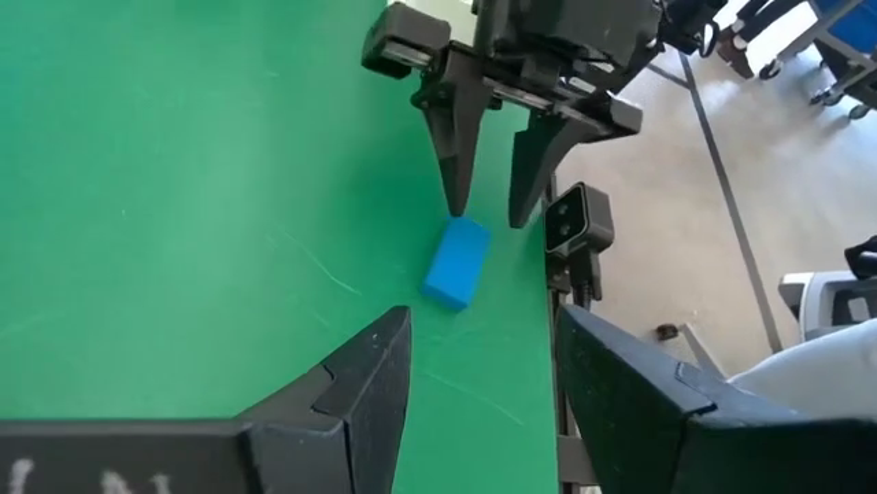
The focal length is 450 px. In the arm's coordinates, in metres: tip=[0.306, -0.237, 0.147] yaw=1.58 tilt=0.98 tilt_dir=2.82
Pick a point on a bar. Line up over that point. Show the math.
Bar: at (456, 261)
Spot straight below the gripper: (335, 426)
Gap right in the image ~ 0.059 m
Gap up in the image ~ 0.099 m
Image right, in the arm's axes = (cos(yaw), sin(yaw)) = (cos(1.58), sin(1.58)) = (-0.009, 1.000)
Image up, in the arm's axes = (-sin(yaw), cos(yaw)) = (-1.000, -0.009)
Move = gap right * image right + gap up * image up = 0.059 * (-0.009, 1.000) + 0.099 * (-1.000, -0.009) = (-0.100, 0.058) m
Target = tip + move = (0.306, -0.237) + (-0.100, 0.058) = (0.206, -0.179) m
Length of the move = sqrt((-0.100)**2 + 0.058**2) = 0.116 m
Lined up to begin with (within 0.02 m)? 0.116 >= 0.02, so no
